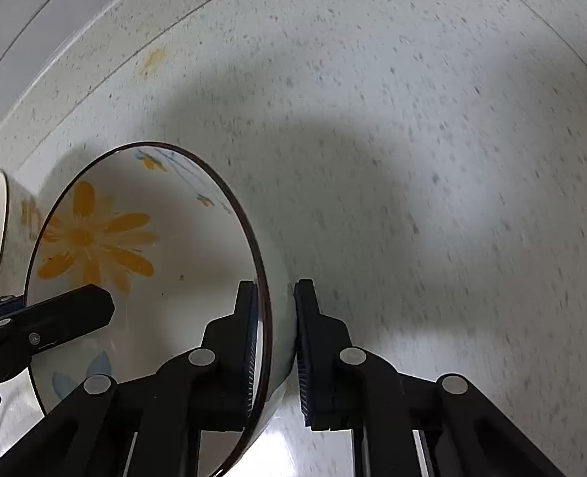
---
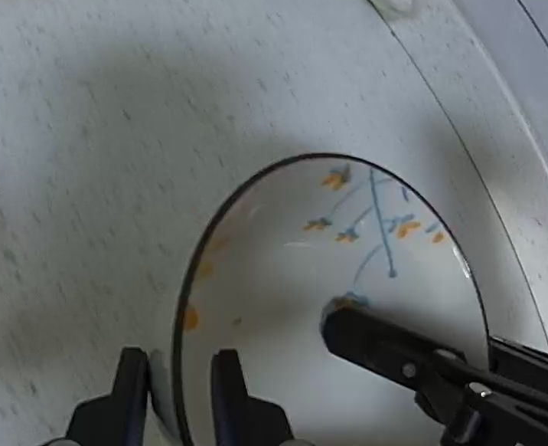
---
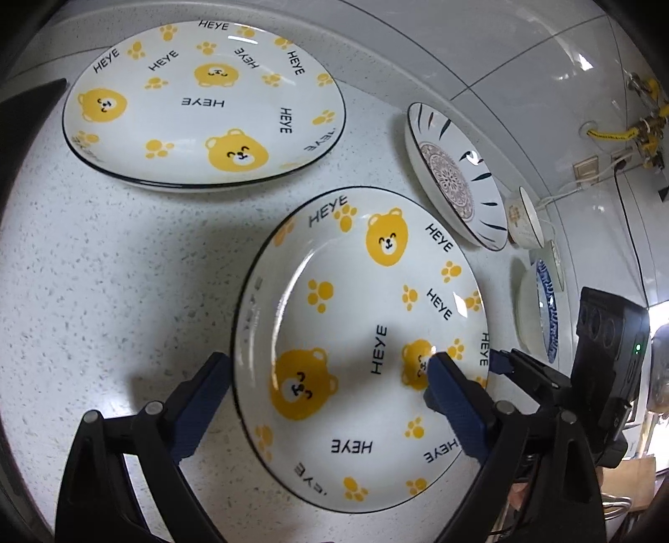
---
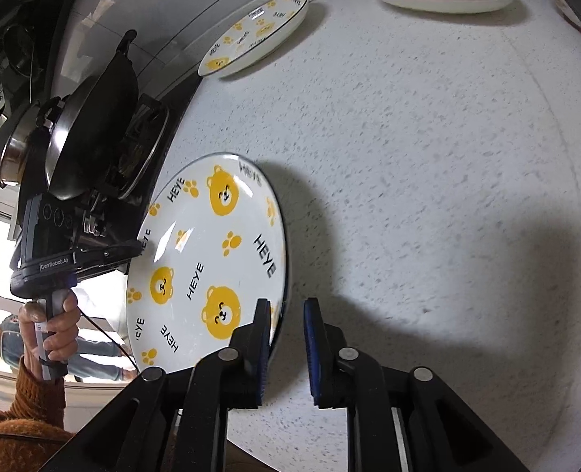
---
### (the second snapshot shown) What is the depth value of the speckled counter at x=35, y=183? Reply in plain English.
Maybe 15.1 centimeters.

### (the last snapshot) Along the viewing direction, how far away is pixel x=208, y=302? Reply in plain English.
It's 21.9 centimeters away.

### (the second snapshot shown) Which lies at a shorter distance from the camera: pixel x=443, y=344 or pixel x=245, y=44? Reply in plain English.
pixel x=443, y=344

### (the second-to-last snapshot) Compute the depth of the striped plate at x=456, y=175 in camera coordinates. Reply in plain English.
31.2 centimeters from the camera.

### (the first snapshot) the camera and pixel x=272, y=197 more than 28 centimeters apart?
no

